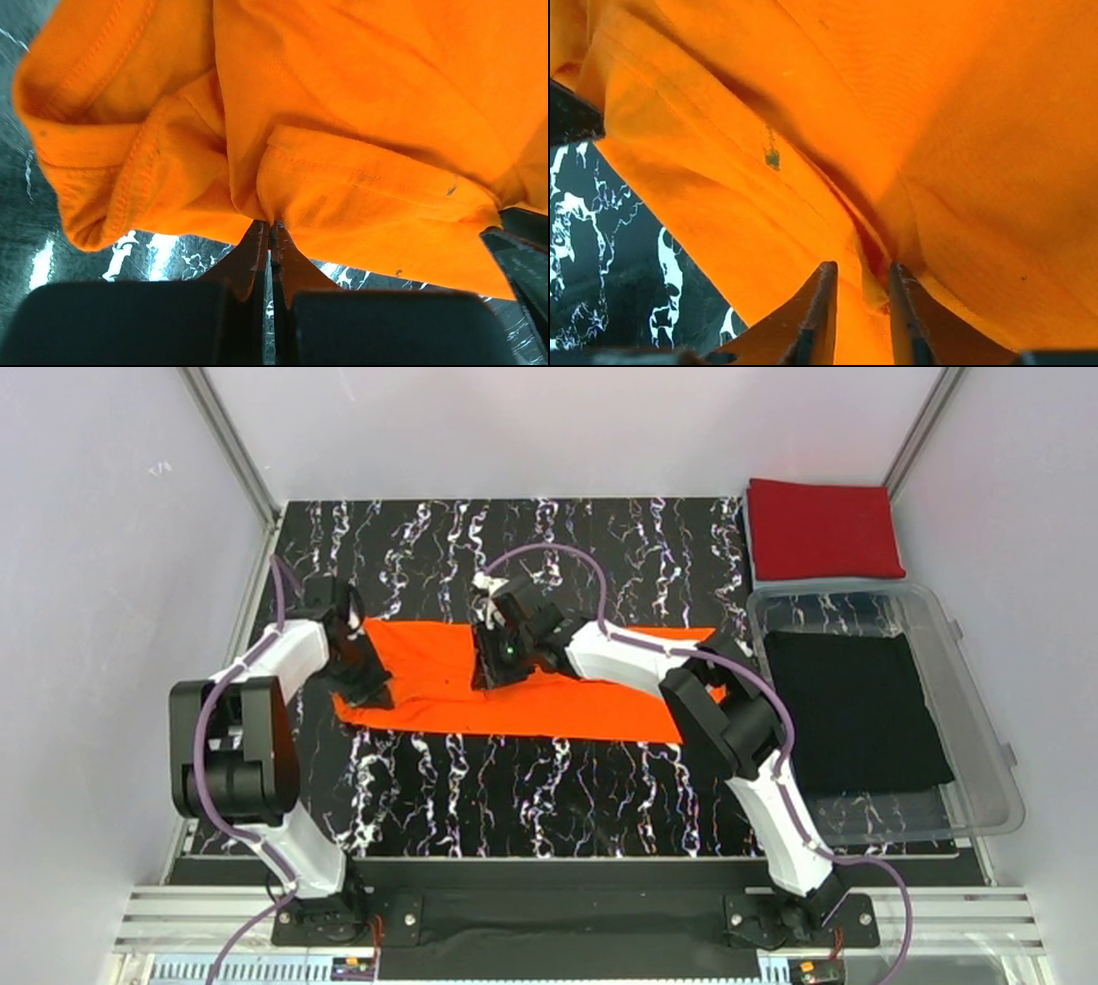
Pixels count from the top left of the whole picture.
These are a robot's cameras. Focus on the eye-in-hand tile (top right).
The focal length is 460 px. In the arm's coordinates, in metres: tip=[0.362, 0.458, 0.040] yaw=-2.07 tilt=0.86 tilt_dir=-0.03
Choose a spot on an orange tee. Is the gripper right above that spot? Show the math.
Orange tee: at (1013, 140)
Spot straight below the gripper: (871, 268)
Error right in the image ~ 0.044 m
Error up in the image ~ 0.042 m
Image right, in the arm's axes = (cos(yaw), sin(yaw)) = (cos(-2.07), sin(-2.07)) = (-0.479, -0.878)
Image up, in the arm's axes = (-sin(yaw), cos(yaw)) = (0.878, -0.479)
Move = error right * image right + error up * image up = 0.044 * (-0.479, -0.878) + 0.042 * (0.878, -0.479) = (0.016, -0.059) m
Target = tip + move = (0.362, 0.458) + (0.016, -0.059) = (0.378, 0.399) m
Length of the move = sqrt(0.016**2 + (-0.059)**2) = 0.061 m
Lined up (within 0.02 m)? 0.061 >= 0.02, so no
